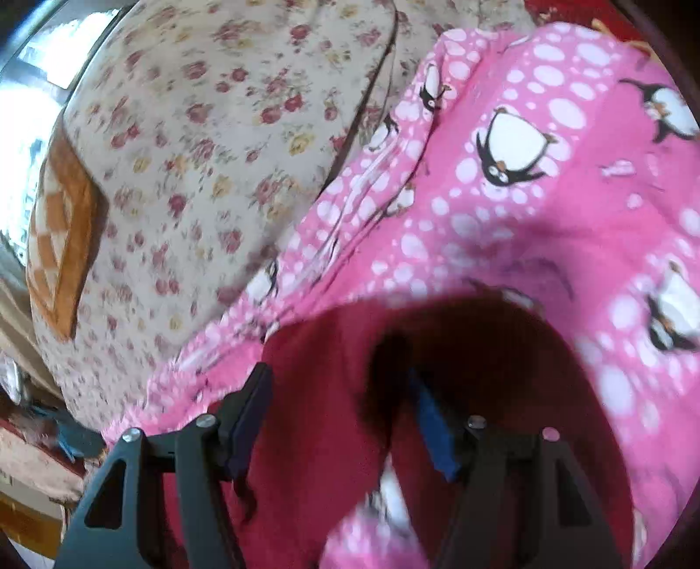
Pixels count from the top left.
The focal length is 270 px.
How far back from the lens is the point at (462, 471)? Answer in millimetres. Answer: 63
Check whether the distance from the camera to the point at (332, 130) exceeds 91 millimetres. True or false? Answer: True
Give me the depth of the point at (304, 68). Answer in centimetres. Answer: 20
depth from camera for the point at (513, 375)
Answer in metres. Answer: 0.10
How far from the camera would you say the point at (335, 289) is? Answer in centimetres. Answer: 24
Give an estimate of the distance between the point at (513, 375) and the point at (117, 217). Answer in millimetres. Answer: 446
